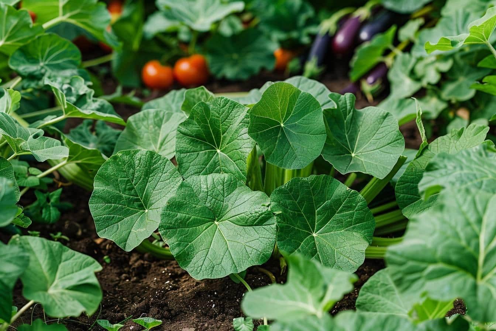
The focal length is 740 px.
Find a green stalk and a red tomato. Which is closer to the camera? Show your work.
Green stalk: pixel (380, 183), depth ≈ 107.9 cm
Red tomato: pixel (191, 71), depth ≈ 155.9 cm
Depths: 107.9 < 155.9
Answer: green stalk
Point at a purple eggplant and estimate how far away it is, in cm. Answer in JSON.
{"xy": [376, 26], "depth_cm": 154.9}
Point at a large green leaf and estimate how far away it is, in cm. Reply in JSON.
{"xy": [218, 226], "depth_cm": 99.7}
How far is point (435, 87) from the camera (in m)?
1.353
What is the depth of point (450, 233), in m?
0.849
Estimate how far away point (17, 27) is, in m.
1.185
